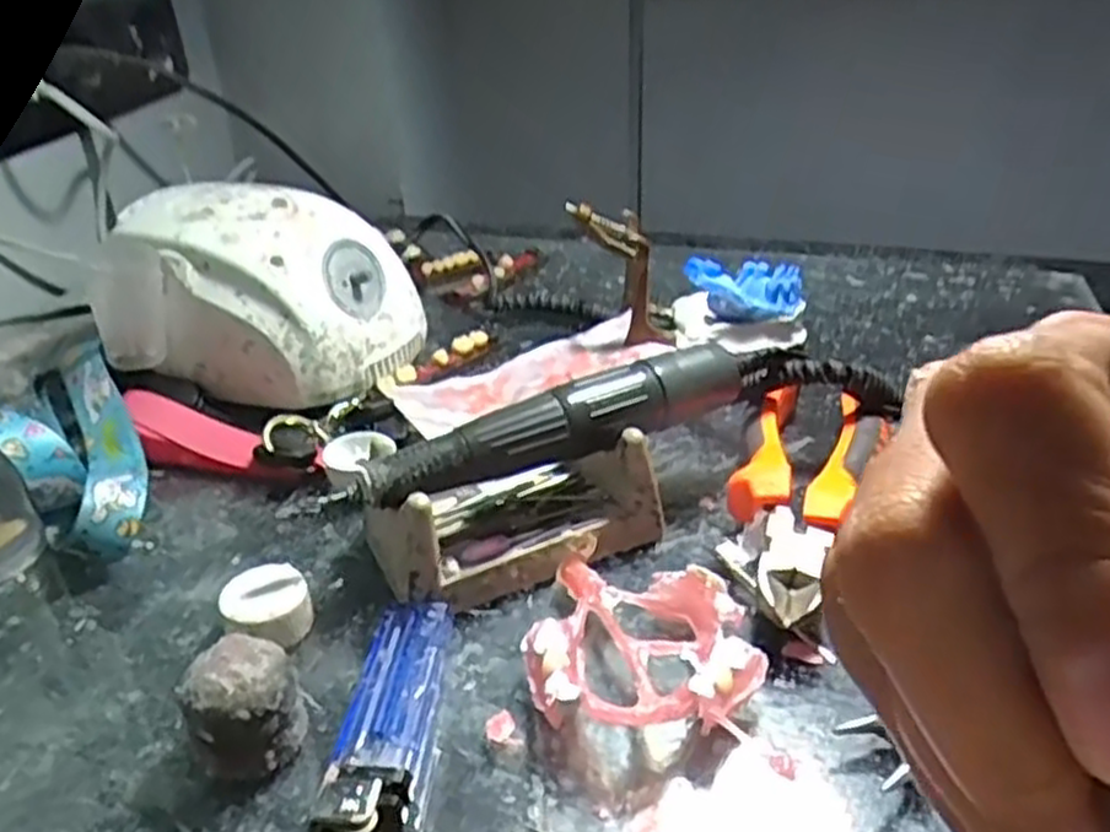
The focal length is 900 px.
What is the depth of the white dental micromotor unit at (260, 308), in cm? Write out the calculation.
Edges: (91, 276), (428, 324)
True size ≈ 16.7 cm
Size in pixels = √((428 - 91)² + (324 - 276)²) = 340 px
Depth = focal length × true size / size in pixels = 900 × 16.7 / 340 = 44.2 cm
